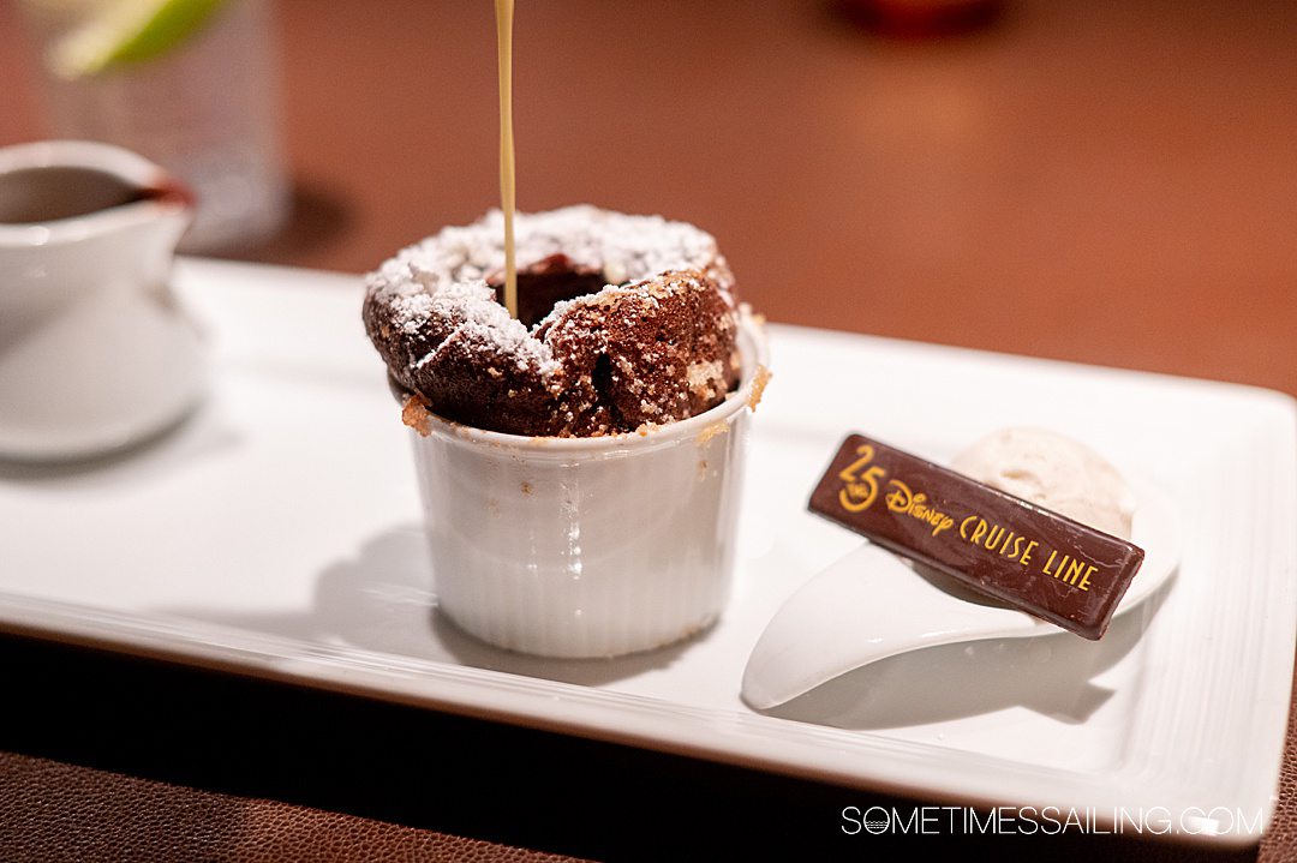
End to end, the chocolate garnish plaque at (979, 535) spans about 63 millimeters.
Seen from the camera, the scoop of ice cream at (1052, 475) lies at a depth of 403 millimeters.
